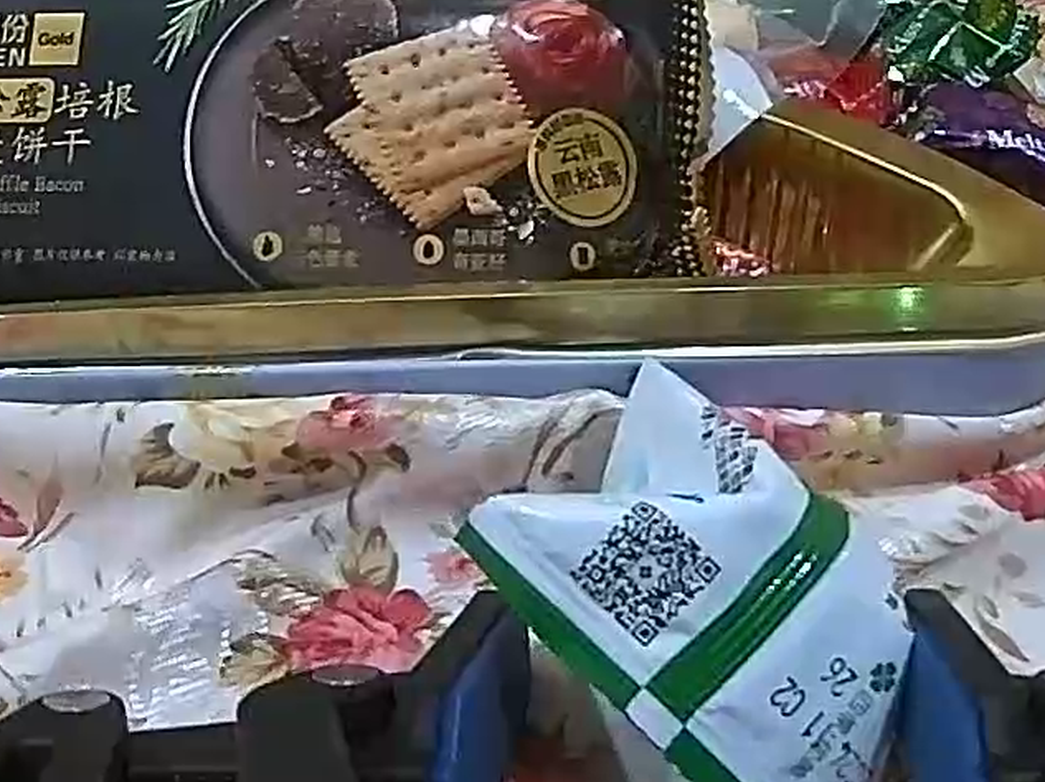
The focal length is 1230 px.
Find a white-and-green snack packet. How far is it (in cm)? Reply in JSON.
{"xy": [715, 626], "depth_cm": 12.8}
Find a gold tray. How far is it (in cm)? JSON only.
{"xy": [364, 315], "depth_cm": 17.7}
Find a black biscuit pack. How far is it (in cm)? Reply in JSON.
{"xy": [301, 150], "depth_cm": 18.2}
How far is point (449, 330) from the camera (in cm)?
18.0
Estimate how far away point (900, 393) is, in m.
0.193
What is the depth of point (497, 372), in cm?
18.0
